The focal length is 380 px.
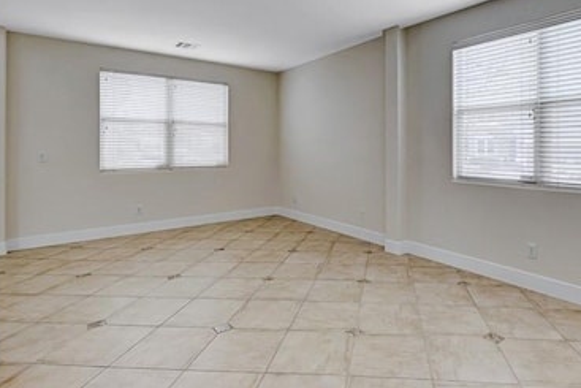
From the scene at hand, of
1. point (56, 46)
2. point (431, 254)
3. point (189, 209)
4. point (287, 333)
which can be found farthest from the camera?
point (189, 209)

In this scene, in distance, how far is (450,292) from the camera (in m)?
3.13

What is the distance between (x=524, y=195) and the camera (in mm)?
2966

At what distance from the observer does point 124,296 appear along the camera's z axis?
3.58 m

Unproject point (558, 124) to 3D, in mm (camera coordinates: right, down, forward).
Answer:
(2121, -541, 2639)

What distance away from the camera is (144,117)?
5866mm

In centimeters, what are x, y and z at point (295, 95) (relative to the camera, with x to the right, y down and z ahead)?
(14, -165, 630)

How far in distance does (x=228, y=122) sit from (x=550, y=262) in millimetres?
5007

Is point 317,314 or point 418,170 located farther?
point 418,170

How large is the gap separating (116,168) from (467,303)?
4786 mm

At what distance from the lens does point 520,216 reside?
3.02m

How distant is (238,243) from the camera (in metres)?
5.20

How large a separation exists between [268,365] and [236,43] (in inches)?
152

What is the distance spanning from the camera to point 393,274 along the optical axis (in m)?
3.66

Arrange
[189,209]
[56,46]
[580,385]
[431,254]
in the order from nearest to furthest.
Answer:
1. [580,385]
2. [431,254]
3. [56,46]
4. [189,209]

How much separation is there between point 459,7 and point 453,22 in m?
0.21

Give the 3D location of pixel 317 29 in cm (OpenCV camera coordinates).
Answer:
(33, -186, 414)

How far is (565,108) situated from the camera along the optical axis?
256 centimetres

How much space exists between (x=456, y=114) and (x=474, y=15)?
965 millimetres

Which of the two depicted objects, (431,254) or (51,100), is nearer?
(431,254)

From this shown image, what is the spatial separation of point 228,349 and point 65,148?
4.00 meters

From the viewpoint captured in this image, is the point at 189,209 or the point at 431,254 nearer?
the point at 431,254

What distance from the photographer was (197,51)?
542 cm
